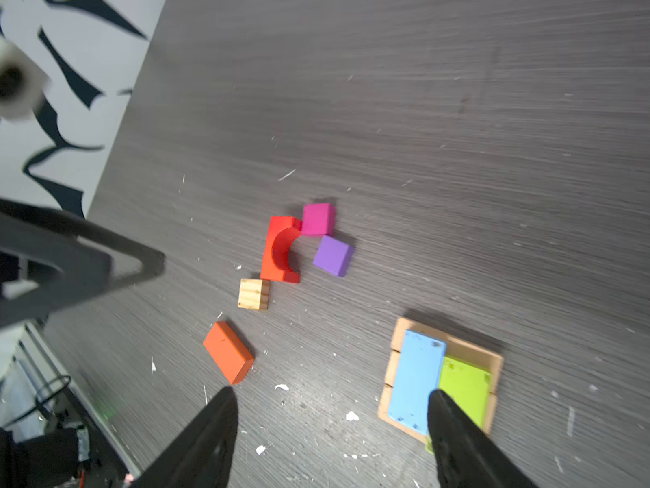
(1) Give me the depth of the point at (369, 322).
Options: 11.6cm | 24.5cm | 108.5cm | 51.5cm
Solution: 24.5cm
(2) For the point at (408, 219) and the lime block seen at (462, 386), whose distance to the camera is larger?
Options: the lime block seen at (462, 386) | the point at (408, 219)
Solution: the point at (408, 219)
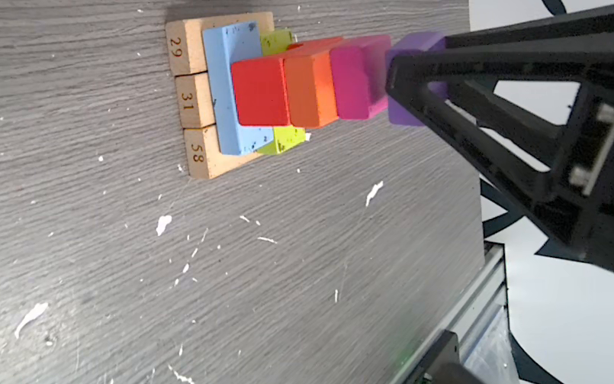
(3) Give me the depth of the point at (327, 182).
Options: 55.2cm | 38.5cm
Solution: 38.5cm
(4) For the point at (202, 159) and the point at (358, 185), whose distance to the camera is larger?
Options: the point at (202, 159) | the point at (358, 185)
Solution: the point at (358, 185)
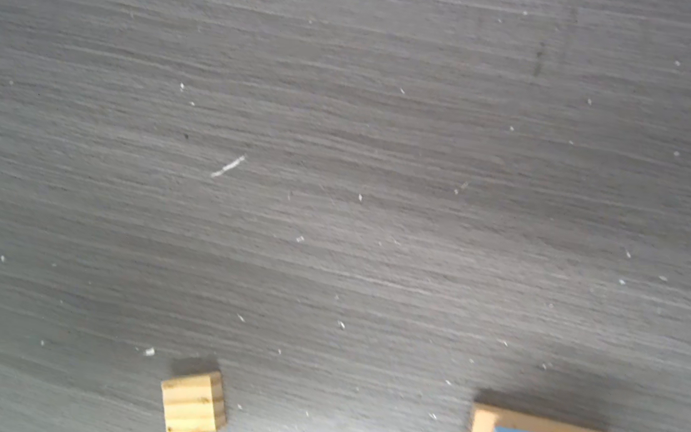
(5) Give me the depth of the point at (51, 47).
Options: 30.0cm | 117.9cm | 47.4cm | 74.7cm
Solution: 30.0cm
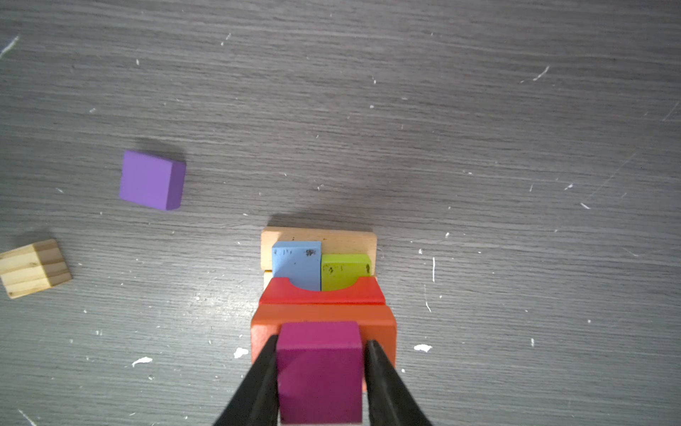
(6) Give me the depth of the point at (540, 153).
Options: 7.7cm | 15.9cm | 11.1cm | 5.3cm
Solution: 15.9cm
